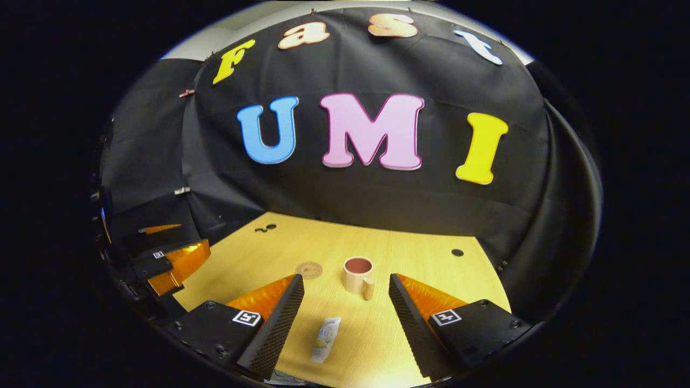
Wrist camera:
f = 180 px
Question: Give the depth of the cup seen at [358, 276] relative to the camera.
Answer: Its depth is about 362 millimeters.

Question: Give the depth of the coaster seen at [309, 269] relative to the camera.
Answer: Its depth is about 510 millimeters.

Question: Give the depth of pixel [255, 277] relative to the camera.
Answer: Its depth is about 452 millimeters.

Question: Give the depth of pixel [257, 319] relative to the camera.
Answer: Its depth is about 61 millimeters.

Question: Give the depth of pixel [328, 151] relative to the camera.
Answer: Its depth is about 621 millimeters.

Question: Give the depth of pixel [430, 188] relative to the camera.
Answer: Its depth is about 579 millimeters.

